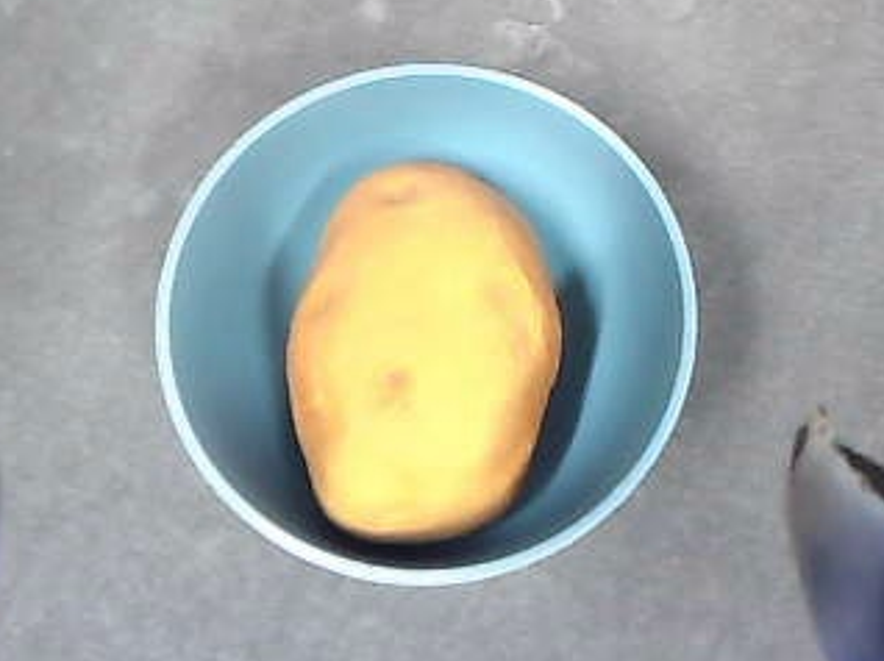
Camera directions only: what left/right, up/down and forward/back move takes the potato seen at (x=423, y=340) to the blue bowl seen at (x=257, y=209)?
left 4.1cm; up 2.9cm; forward 3.7cm

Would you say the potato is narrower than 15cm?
yes

